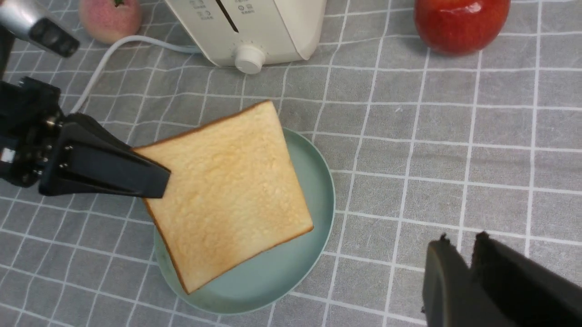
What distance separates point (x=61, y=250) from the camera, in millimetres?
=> ~490 millimetres.
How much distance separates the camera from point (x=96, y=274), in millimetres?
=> ~459 millimetres.
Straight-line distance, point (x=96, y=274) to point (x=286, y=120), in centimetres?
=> ~27.3 centimetres.
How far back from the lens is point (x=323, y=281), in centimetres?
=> ~37.6 centimetres.
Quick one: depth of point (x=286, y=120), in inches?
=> ~18.3 inches.
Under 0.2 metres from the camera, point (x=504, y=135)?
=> Nope.
